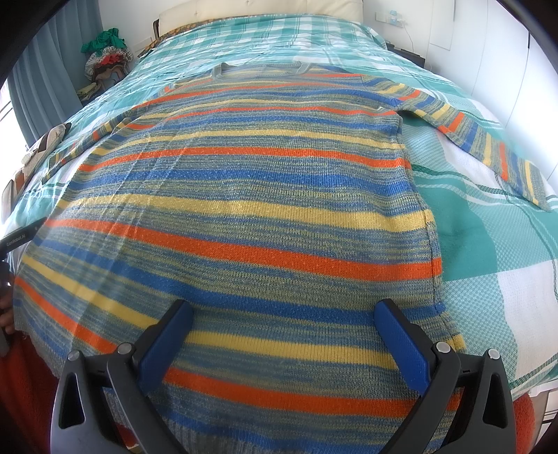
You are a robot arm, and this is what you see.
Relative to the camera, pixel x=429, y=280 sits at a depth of 91 mm.
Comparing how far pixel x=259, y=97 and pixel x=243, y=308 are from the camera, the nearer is pixel x=243, y=308.
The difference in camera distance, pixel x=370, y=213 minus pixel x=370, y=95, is -76 mm.
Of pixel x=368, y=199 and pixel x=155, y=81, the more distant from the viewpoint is pixel x=155, y=81.
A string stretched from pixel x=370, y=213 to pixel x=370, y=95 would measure 176 mm.
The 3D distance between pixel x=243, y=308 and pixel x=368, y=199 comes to 92 mm.
